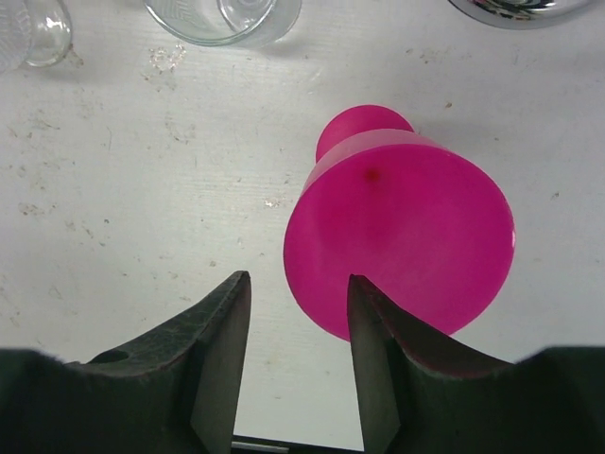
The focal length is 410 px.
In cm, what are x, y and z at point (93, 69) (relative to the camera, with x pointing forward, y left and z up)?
(29.5, 15.2, 11.4)

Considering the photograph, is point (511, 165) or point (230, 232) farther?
point (230, 232)

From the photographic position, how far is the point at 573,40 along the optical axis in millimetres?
263

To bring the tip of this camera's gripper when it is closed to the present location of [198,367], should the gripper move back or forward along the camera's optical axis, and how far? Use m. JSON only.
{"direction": "back", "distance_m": 0.073}

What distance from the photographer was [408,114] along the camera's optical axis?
290 millimetres

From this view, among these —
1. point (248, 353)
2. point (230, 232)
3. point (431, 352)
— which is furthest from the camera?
point (248, 353)

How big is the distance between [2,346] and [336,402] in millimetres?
330

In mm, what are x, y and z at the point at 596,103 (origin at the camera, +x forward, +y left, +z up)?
(276, -201, 85)

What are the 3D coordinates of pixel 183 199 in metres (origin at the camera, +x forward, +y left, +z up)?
(0.327, 0.094, 0.022)

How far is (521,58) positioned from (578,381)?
0.972 feet

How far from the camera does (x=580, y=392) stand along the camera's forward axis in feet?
0.103

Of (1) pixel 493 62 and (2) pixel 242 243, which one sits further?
(2) pixel 242 243

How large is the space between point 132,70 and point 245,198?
12.2 cm

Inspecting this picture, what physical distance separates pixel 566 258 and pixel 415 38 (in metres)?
0.207

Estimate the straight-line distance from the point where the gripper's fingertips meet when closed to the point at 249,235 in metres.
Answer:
0.190

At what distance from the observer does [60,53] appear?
0.960ft

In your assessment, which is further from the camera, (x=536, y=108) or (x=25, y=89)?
(x=25, y=89)

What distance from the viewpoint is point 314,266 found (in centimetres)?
17.2

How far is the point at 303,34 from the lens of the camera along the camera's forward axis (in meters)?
0.276

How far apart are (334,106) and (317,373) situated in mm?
238

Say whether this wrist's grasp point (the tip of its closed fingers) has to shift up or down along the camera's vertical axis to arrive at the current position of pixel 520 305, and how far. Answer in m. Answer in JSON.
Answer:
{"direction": "down", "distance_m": 0.047}

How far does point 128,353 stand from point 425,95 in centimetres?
26.6

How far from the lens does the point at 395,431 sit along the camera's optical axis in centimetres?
7.3

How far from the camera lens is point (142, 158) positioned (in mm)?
317

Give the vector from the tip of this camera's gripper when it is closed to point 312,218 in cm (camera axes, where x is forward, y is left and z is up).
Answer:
(1.3, -0.6, 2.1)

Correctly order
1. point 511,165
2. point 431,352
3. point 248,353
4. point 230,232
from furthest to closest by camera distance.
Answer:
1. point 248,353
2. point 230,232
3. point 511,165
4. point 431,352

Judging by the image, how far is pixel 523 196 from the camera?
0.998ft
